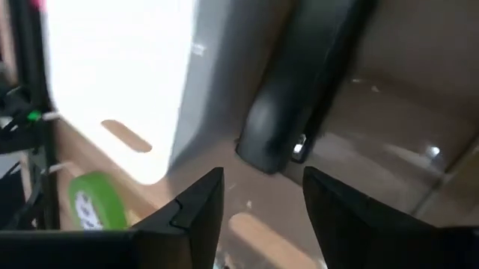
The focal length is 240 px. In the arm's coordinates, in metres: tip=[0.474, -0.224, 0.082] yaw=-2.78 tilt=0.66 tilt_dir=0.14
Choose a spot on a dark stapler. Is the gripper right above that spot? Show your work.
Dark stapler: at (292, 112)
Going straight down, the gripper lands at: (324, 142)
Offset right in the picture ≈ -0.002 m
Offset up in the picture ≈ 0.025 m
Picture right, in the arm's axes = (cos(yaw), sin(yaw)) = (cos(-2.78), sin(-2.78)) = (-0.935, -0.354)
Picture up, in the arm's axes = (-sin(yaw), cos(yaw)) = (0.354, -0.935)
Move = offset right × picture right + offset up × picture up = -0.002 × (-0.935, -0.354) + 0.025 × (0.354, -0.935) = (0.011, -0.023) m
Goal = tip + move = (0.474, -0.224) + (0.011, -0.023) = (0.485, -0.247) m
Distance to move = √(0.011² + (-0.023)²) = 0.025 m
Lined up (within 0.02 m)? 0.025 ≥ 0.02, so no
